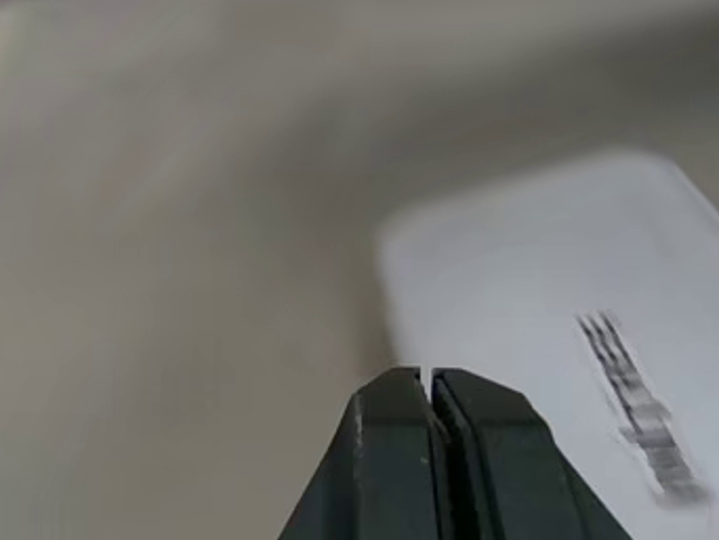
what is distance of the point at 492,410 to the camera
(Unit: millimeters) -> 77 mm
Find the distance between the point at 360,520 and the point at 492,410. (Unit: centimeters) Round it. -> 2 cm
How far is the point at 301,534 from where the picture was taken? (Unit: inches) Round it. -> 3 in
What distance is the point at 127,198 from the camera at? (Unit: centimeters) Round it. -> 31 cm
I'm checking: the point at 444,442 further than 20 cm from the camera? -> No
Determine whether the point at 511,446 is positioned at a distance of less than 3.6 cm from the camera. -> No
